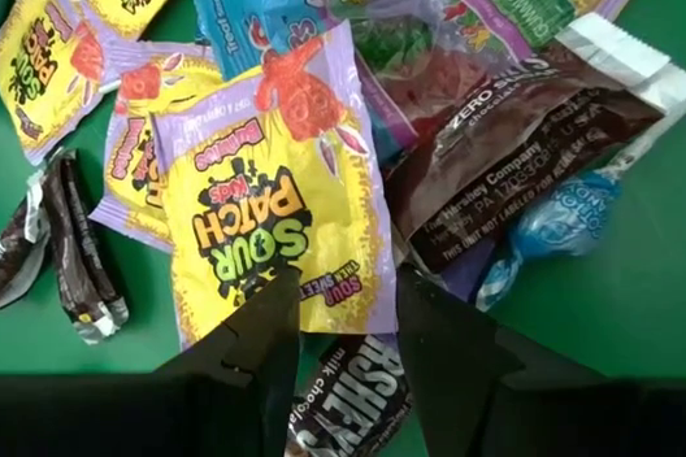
Operator: Across the image, toward the dark brown bar wrapper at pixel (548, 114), which way does the yellow Sour Patch packet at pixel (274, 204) need to go? Left or right?
Robot: right
Operator: Is the dark brown bar wrapper too wide to fit in the gripper, which opens to 7 cm? Answer yes or no.
Robot: no
Operator: Is the dark brown bar wrapper down or up from the yellow Sour Patch packet as it appears in the image?
Robot: up
